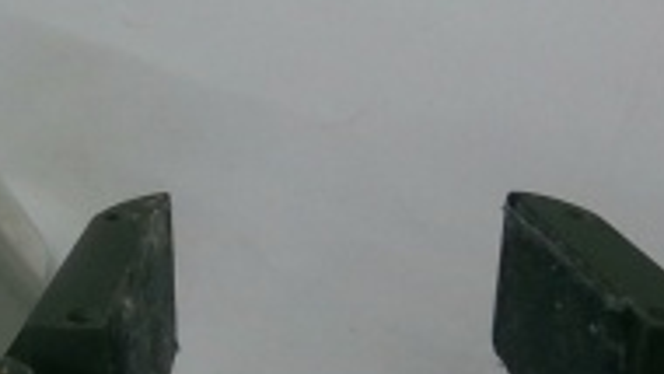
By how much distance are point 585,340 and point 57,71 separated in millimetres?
231

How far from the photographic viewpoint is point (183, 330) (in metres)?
0.197

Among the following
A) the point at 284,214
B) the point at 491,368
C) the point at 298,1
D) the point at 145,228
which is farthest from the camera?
the point at 298,1

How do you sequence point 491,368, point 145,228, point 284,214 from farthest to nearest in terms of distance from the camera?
point 284,214 > point 491,368 > point 145,228

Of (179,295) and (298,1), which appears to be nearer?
(179,295)

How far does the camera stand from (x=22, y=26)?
0.288 m

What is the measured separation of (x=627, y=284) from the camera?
0.081 metres

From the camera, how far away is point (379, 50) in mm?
257

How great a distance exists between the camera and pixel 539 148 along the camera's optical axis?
0.733ft

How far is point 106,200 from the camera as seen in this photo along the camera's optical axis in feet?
0.746

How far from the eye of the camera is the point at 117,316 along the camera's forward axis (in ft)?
0.240

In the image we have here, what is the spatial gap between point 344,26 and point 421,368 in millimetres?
131

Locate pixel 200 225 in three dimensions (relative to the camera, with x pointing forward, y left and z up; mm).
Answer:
(218, 38, -11)

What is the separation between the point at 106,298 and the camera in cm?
7.5

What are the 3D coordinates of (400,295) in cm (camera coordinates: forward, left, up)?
(19.8, -1.7, -2.8)

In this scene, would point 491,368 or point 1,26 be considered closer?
point 491,368

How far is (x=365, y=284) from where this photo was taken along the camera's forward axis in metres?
0.201

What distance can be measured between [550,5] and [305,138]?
96 millimetres

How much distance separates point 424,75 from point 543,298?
16.0 centimetres

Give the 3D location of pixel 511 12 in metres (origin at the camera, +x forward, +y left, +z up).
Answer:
(0.261, -0.060, 0.058)

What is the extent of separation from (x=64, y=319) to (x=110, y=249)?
0.055ft

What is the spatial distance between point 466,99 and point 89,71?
131mm
